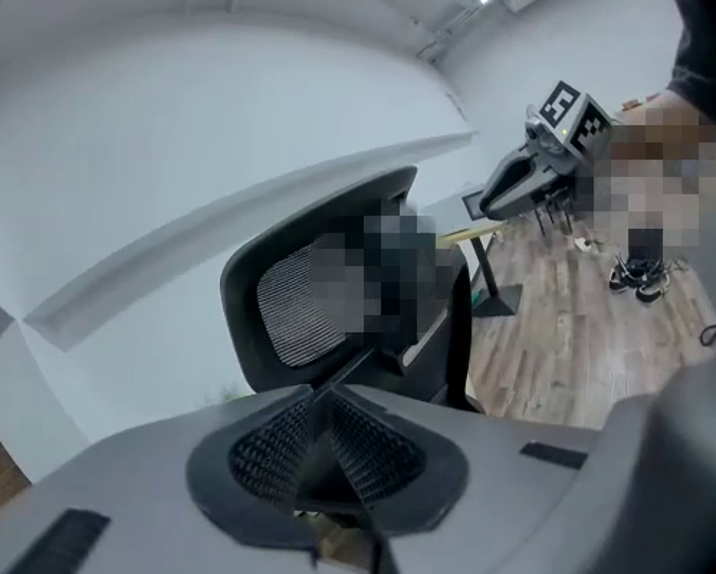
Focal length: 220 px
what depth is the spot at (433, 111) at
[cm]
224.7 centimetres
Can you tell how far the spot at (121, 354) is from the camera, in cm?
50.5 centimetres
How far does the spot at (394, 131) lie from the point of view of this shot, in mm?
1543 millimetres
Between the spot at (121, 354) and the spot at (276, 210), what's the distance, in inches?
36.5 inches
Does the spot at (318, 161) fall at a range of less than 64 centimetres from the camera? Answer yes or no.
no
